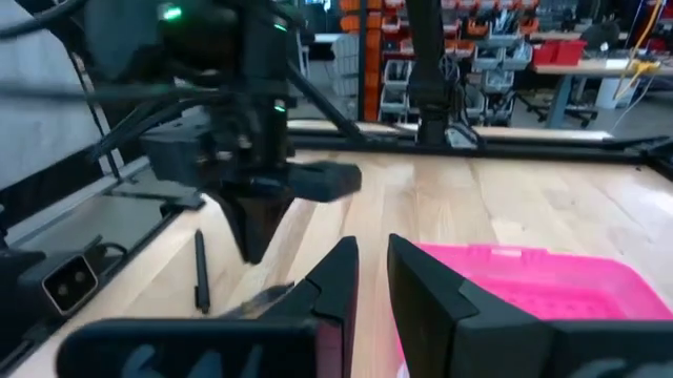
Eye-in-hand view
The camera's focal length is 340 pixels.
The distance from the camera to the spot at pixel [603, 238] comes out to 40 cm.
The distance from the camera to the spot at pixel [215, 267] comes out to 37 cm.
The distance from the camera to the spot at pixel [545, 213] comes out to 45 cm.
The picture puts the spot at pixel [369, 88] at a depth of 236 cm.
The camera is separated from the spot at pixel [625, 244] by 39 cm.
